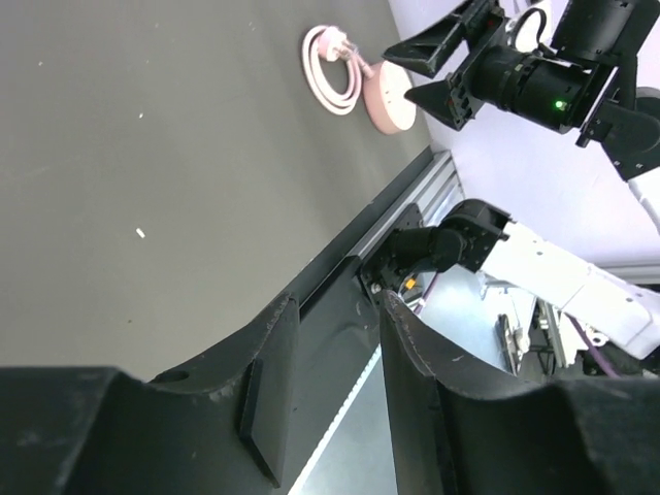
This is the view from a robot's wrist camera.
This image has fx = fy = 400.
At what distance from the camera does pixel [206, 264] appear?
34.0 cm
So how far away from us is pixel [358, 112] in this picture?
54.6 cm
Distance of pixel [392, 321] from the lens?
11.1 cm
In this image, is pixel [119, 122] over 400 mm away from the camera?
no
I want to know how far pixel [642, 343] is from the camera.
41.2 cm
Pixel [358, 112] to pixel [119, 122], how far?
33.0 cm
